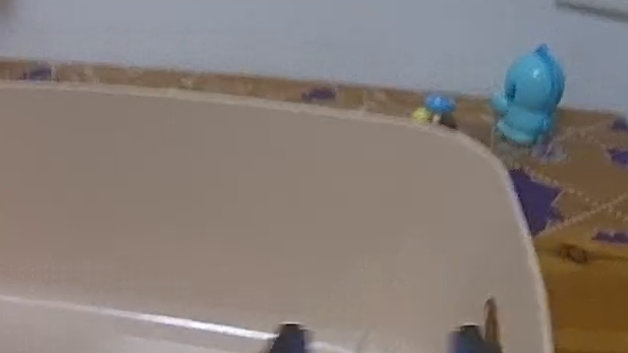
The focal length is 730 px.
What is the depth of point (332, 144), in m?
0.292
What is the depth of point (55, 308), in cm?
33.2
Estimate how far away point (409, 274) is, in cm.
31.0
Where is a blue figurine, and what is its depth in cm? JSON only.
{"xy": [529, 94], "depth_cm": 52.3}
